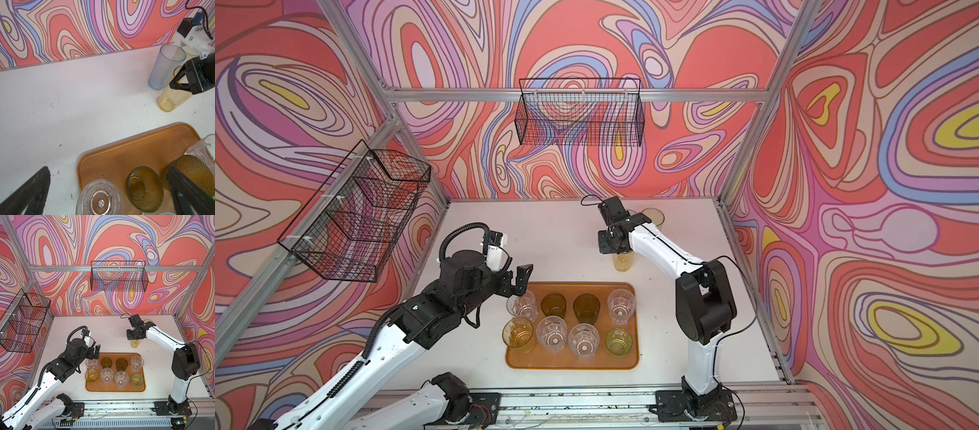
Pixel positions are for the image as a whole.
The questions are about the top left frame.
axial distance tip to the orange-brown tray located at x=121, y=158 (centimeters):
18.0
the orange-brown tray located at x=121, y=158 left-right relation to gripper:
right
